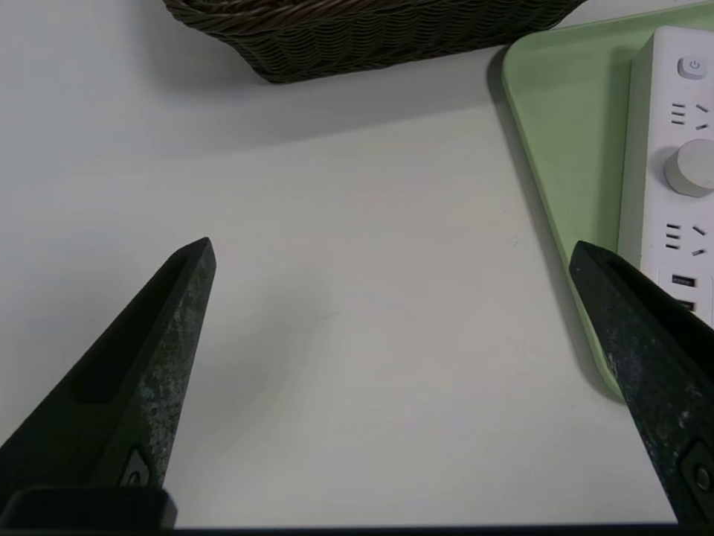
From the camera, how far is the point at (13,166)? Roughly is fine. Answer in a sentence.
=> Along the camera's viewing axis, the point at (13,166) is 34 centimeters out.
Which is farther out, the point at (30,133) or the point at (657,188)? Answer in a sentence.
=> Of the point at (30,133) and the point at (657,188), the more distant from the viewpoint is the point at (30,133).
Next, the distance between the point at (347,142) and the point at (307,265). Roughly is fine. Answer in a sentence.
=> The actual distance between the point at (347,142) and the point at (307,265) is close to 9 centimeters.
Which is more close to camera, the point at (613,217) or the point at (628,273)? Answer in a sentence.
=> In this photo, of the point at (613,217) and the point at (628,273), the one closer to the camera is the point at (628,273).
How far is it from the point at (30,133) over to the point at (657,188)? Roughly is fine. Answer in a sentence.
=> The Euclidean distance from the point at (30,133) to the point at (657,188) measures 43 centimeters.
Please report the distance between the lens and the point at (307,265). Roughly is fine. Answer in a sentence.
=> Along the camera's viewing axis, the point at (307,265) is 31 centimeters out.
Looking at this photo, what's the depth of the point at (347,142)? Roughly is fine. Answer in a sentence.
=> The range from the camera to the point at (347,142) is 34 centimeters.
